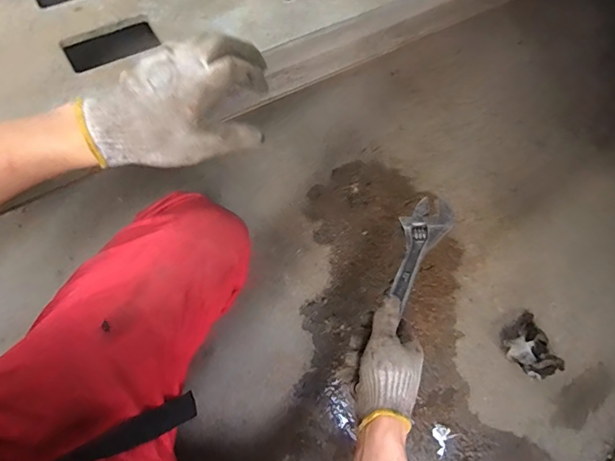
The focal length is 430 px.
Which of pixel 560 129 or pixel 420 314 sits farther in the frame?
pixel 560 129

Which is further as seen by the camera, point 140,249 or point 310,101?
point 310,101

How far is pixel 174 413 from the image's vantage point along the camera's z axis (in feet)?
1.674

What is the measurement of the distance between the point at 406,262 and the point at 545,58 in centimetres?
77.3

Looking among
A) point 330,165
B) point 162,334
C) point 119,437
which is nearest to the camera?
point 119,437

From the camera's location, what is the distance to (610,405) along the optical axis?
0.829 metres

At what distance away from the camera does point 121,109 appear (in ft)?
1.234

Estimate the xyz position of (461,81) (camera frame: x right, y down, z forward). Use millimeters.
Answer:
(369, -357, 1032)

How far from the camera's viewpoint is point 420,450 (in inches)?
30.69

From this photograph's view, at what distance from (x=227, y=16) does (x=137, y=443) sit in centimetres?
52.8

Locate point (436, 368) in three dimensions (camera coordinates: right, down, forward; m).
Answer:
(0.246, 0.263, 0.821)

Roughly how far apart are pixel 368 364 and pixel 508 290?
20.32 inches

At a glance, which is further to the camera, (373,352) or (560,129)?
(560,129)

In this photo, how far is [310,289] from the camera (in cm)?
85.5

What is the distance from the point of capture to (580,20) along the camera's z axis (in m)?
1.039

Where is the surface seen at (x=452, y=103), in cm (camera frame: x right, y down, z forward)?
(34.3, -30.1, 101.6)

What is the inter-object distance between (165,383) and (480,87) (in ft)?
3.072

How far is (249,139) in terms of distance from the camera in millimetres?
411

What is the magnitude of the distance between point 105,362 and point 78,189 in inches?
19.69

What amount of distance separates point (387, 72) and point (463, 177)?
308 mm

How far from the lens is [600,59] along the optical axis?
105.5 cm

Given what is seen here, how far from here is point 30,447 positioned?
46.4cm

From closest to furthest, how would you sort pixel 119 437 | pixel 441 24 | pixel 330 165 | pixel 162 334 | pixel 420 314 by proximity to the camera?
pixel 119 437, pixel 162 334, pixel 441 24, pixel 420 314, pixel 330 165
